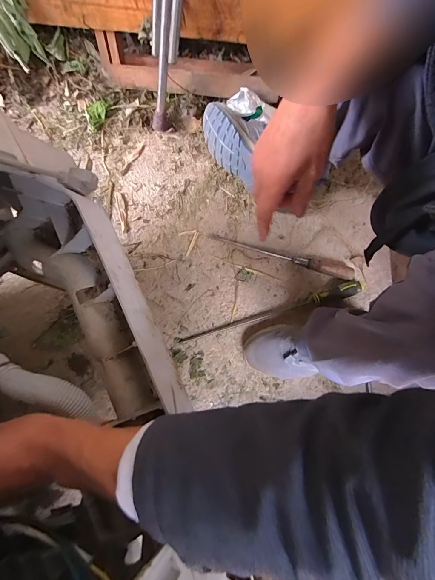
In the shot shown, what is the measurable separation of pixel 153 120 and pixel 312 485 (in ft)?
2.399

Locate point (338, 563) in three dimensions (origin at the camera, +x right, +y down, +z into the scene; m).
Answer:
(0.061, 0.139, 0.165)

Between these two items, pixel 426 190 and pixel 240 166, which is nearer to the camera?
pixel 426 190

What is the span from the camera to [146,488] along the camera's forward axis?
22.3 centimetres

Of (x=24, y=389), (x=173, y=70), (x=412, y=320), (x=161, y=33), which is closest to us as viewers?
(x=412, y=320)

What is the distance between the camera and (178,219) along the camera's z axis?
0.667m

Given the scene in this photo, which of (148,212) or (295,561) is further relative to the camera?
(148,212)

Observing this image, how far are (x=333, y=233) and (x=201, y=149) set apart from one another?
35.7 cm

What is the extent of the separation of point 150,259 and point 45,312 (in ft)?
0.816

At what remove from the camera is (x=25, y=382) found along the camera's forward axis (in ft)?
1.213

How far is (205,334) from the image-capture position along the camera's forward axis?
634 mm

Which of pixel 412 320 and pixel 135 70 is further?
pixel 135 70

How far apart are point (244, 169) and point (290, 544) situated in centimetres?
61.0

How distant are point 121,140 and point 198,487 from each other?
712mm

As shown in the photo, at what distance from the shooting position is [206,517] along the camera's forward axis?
19.5 cm

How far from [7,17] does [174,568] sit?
2.681 feet

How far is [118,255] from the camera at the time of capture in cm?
35.7

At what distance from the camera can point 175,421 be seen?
260 millimetres

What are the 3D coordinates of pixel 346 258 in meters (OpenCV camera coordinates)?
(0.276, -0.070, 0.672)

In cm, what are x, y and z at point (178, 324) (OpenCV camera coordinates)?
(-8.3, 7.0, 63.7)

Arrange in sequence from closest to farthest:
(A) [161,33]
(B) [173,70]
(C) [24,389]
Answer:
(C) [24,389] < (A) [161,33] < (B) [173,70]

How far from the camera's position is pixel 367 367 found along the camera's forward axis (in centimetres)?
34.7

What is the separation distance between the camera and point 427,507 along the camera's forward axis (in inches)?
5.36
